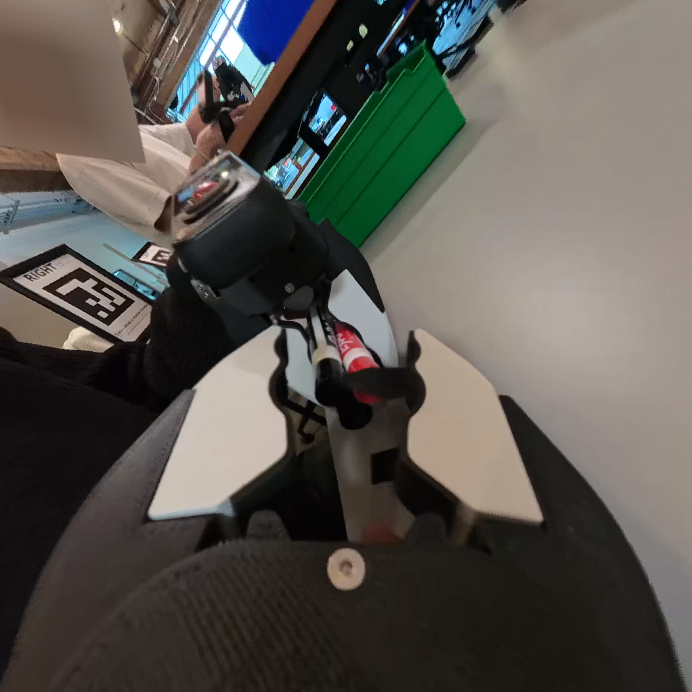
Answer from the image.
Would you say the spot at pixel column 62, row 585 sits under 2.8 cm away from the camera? no
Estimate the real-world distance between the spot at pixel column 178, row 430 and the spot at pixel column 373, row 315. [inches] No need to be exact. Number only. 6
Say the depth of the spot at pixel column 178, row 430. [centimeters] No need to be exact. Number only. 8
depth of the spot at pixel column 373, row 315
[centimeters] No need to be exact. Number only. 22
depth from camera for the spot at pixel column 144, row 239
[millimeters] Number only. 4769
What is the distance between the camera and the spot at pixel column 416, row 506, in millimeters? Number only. 75
